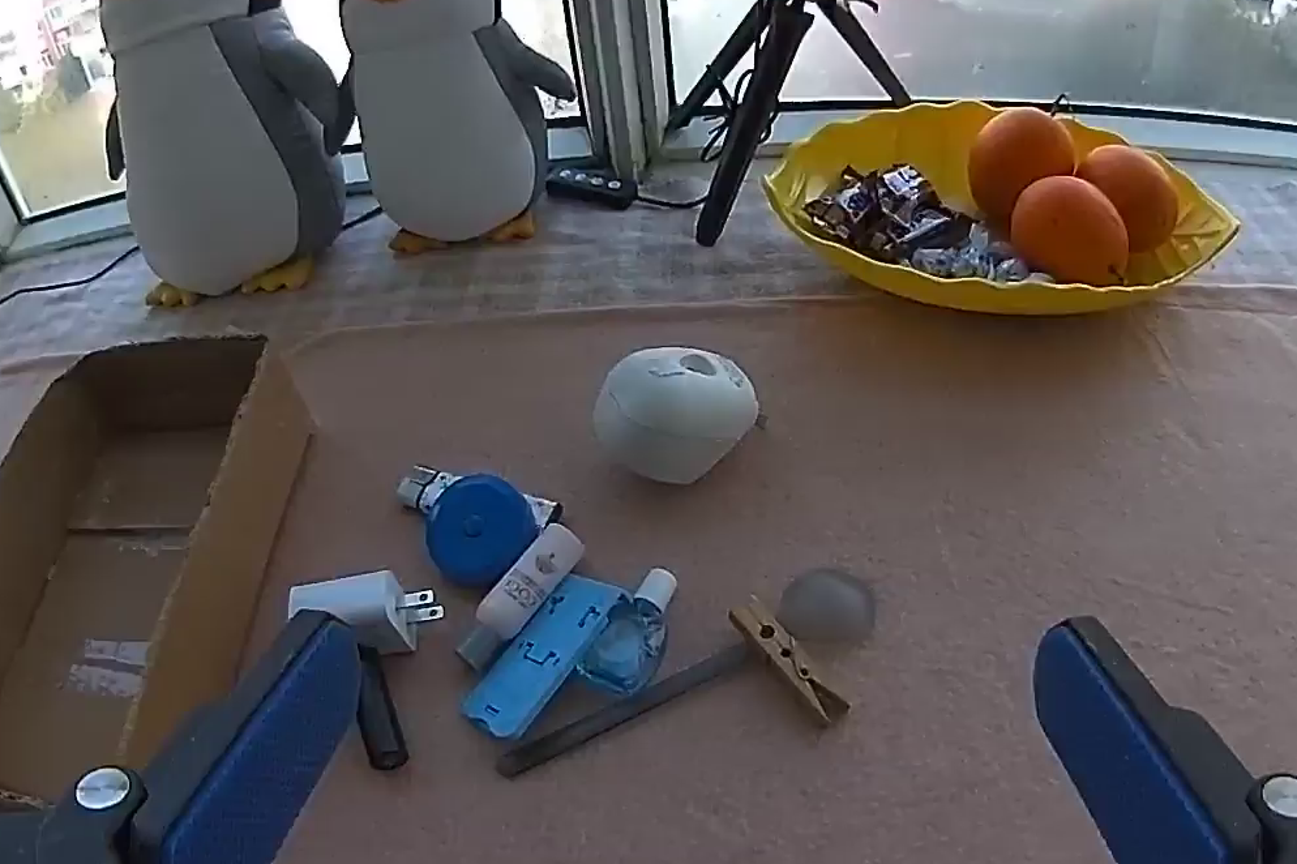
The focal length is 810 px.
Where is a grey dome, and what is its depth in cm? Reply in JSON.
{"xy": [829, 606], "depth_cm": 31.5}
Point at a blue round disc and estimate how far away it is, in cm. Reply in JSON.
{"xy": [476, 525], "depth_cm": 33.6}
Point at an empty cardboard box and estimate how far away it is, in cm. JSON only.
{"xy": [105, 564], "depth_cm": 34.1}
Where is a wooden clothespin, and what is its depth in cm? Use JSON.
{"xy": [792, 662], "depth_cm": 28.7}
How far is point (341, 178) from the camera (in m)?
0.528
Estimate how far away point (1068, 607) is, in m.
0.305
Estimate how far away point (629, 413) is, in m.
0.336
